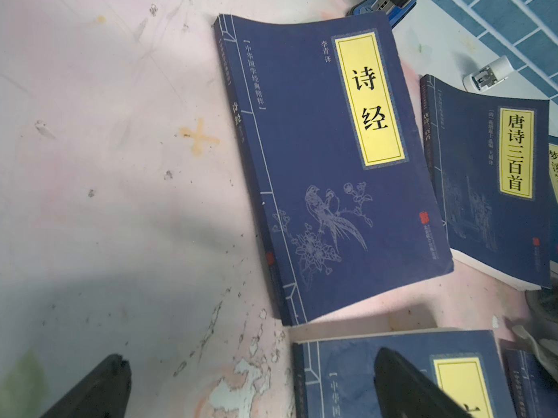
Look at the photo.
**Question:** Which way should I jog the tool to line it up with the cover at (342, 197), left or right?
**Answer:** right

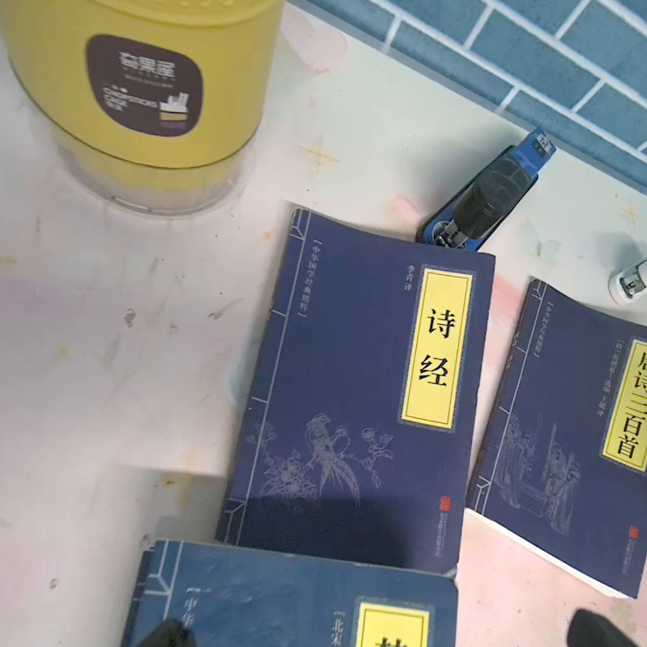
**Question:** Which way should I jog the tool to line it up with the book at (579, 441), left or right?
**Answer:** right

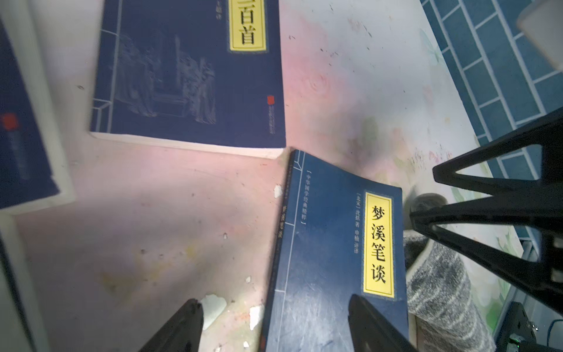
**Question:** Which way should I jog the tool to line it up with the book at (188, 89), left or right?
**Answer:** left

